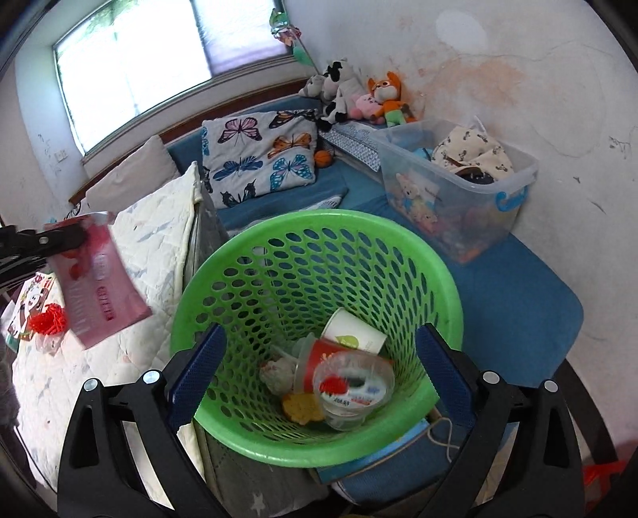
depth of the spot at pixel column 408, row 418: 5.0 in.
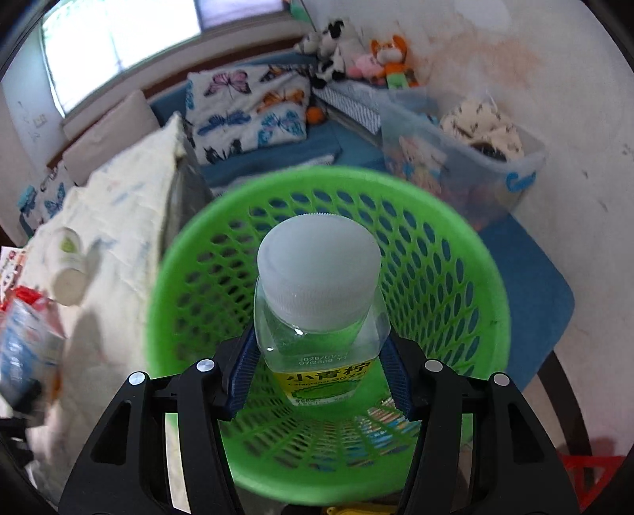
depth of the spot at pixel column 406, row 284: 10.9 in.
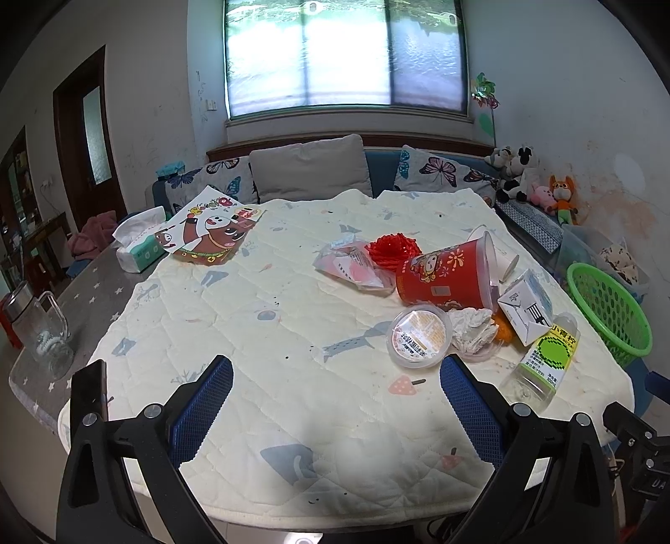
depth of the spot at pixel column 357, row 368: 10.1 in.
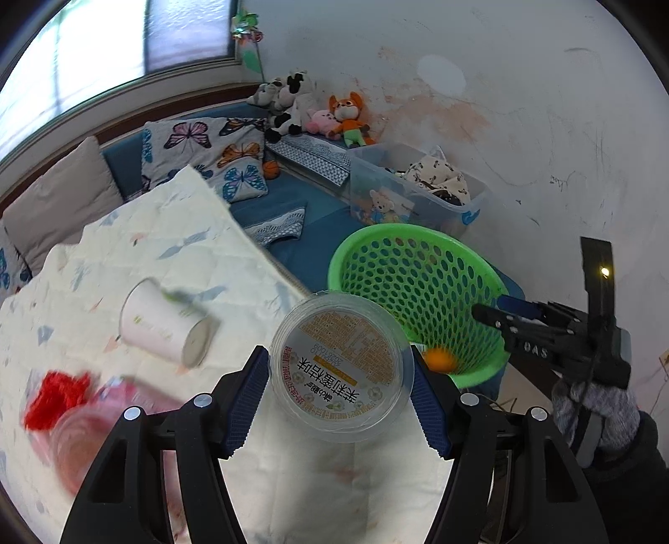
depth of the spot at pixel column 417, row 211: 28.2 in.
